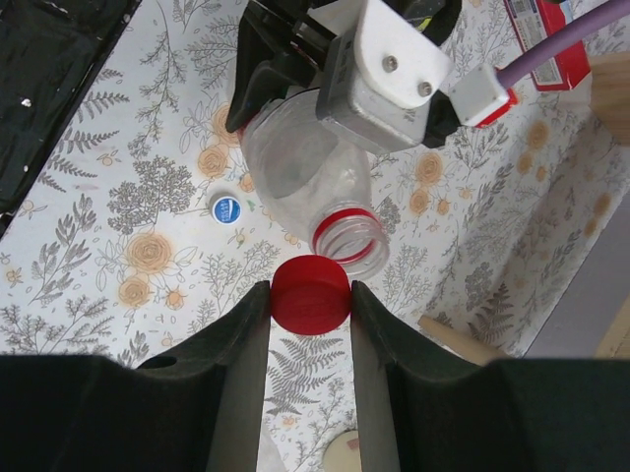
<question>In a depth visualization where nearer surfaces are drawn brighter, which would appear darker, the bottle at (309, 174) or the blue-white cap at (226, 206)?</question>
<answer>the blue-white cap</answer>
<question>Sliding a ruler held flat across the picture from its top edge downward, which of the bottle at (309, 174) or the red cap at (311, 300) does the ruler reach first?</question>
<answer>the bottle</answer>
<question>If the robot must leave behind whichever item appears nearer the top of the photo, which of the red cap at (311, 300) or the blue-white cap at (226, 206) does it take?</question>
<answer>the red cap</answer>
<question>Suppose the blue-white cap at (226, 206) and the bottle at (309, 174) traded spots. Would the blue-white cap at (226, 206) then be farther from the camera than the bottle at (309, 174)?</question>
<answer>no</answer>
